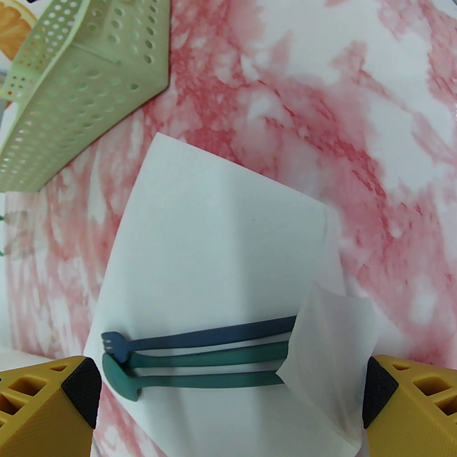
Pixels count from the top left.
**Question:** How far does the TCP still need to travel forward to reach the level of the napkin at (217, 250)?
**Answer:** Looks like 2.8 inches.

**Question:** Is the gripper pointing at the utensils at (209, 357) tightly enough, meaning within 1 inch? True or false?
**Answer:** false

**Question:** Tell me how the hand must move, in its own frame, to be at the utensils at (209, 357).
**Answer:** Move the gripper 0.1 inches left, 1.7 inches down and 1.6 inches forward.

